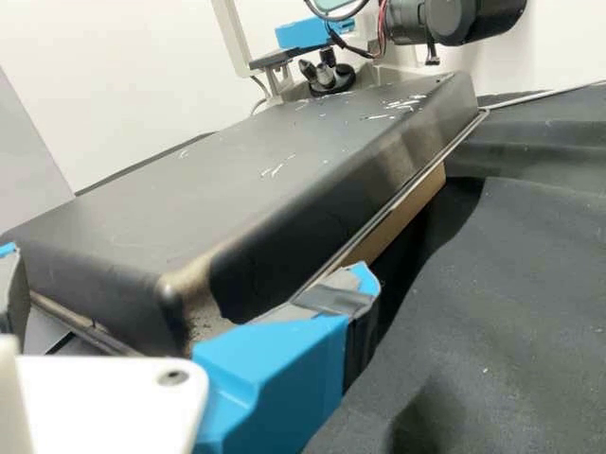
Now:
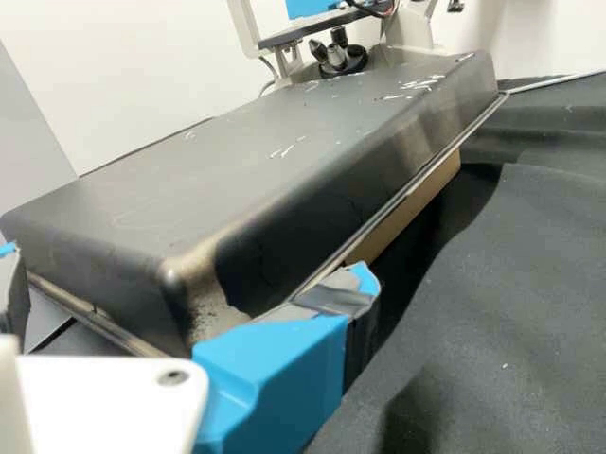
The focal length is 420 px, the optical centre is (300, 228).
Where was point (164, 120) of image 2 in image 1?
[158, 137]
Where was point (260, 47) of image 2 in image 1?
[252, 68]
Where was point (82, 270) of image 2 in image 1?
[82, 286]
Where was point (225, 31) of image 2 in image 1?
[218, 51]
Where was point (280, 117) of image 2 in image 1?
[271, 136]
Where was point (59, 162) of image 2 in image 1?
[56, 182]
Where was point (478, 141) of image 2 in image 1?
[462, 156]
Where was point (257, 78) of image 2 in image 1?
[249, 95]
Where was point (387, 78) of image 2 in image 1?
[372, 99]
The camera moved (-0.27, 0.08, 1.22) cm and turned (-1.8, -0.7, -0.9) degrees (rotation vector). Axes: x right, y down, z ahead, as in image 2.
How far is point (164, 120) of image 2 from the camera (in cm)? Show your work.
In image 1: (158, 137)
Lens distortion: small
With the camera's turn undone = (158, 137) rotated by (1.8, 0.7, 0.9) degrees = (164, 121)
Disparity in y = 121 − 120 = 1 px, too small to triangulate
Depth ≈ 119.4 cm
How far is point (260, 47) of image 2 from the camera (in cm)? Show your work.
In image 1: (252, 68)
Lens distortion: small
With the camera's turn undone = (252, 68) rotated by (1.8, 0.7, 0.9) degrees = (259, 52)
Disparity in y = 52 − 47 = 5 px, too small to triangulate
Depth ≈ 57.2 cm
